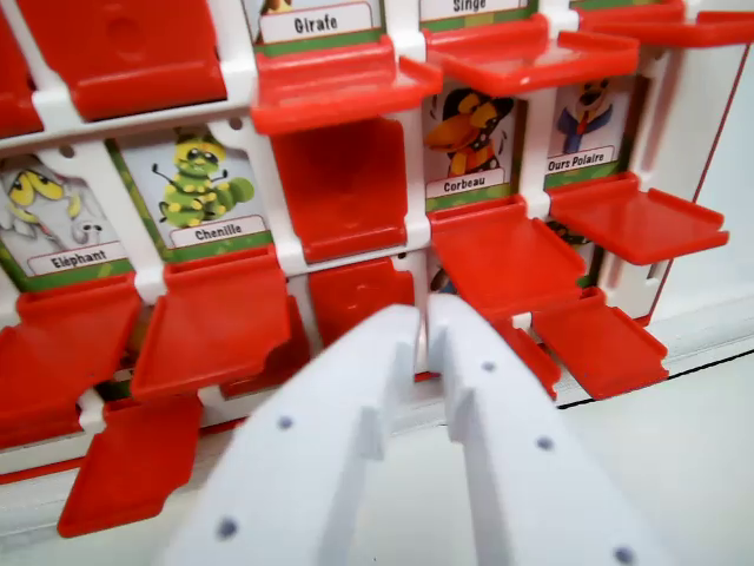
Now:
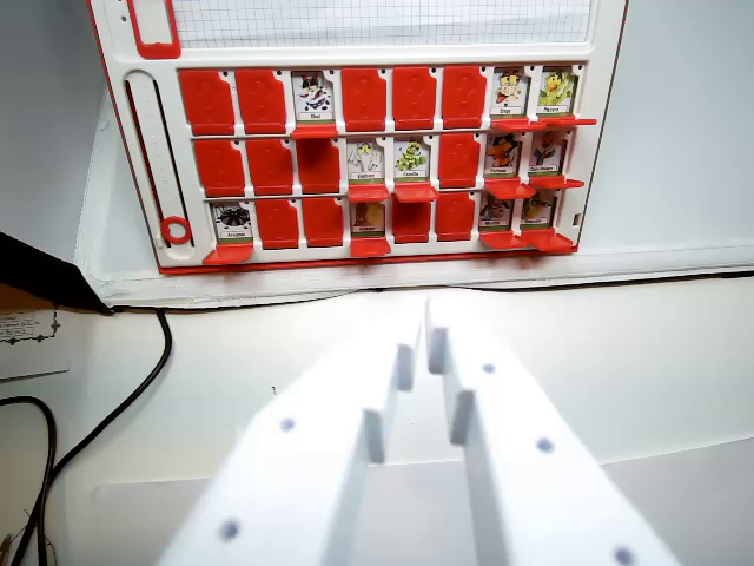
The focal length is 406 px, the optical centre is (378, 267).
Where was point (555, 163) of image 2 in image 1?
[612, 142]
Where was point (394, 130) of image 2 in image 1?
[82, 121]
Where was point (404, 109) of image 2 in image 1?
[86, 36]
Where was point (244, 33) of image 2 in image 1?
out of view
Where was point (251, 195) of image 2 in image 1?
out of view
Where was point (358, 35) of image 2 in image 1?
out of view
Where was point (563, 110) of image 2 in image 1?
out of view
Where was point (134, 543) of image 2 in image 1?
out of view
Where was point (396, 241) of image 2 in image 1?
[227, 394]
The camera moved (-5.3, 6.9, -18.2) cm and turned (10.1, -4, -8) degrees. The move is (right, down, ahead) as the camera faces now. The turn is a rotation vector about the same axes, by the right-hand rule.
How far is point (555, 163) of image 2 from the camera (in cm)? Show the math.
Same point in image 1: (612, 142)
Lens distortion: small
Without the rotation = (612, 142) rotated by (-10.1, 4, 8) degrees = (654, 249)
Parallax in x = 654 - 555 = 99 px
Pixels from centre = 654 - 378 = 276 px
Depth = (focal length * move right - pixels from centre * move ahead) / parallax = (406 * (-5.3) - 276 * (-18.2)) / 99 = (-2151.8 - (-5023.2)) / 99 = 2871.4 / 99 = 29.0 cm
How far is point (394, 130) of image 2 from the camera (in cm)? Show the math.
Same point in image 1: (82, 121)
Lens distortion: small
Without the rotation = (82, 121) rotated by (-10.1, 4, 8) degrees = (153, 169)
Parallax in x = 153 - 394 = -241 px
Pixels from centre = 153 - 378 = -225 px
Depth = (focal length * move right - pixels from centre * move ahead) / parallax = (406 * (-5.3) - (-225) * (-18.2)) / (-241) = (-2151.8 - 4095) / (-241) = -6246.8 / (-241) = 25.9 cm
